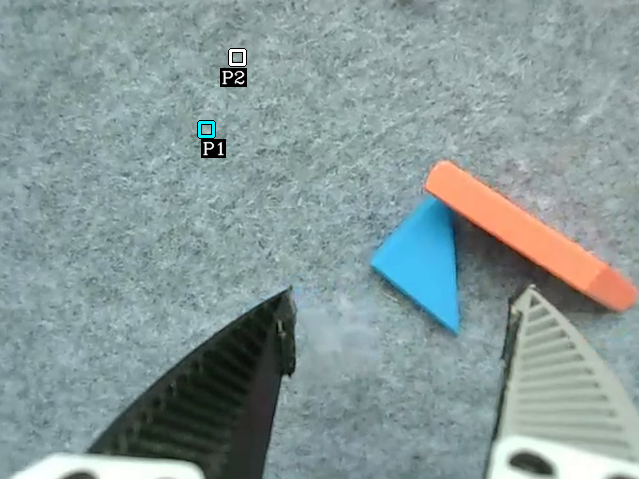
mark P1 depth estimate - 0.16 m
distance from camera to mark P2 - 0.15 m
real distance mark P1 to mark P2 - 0.02 m
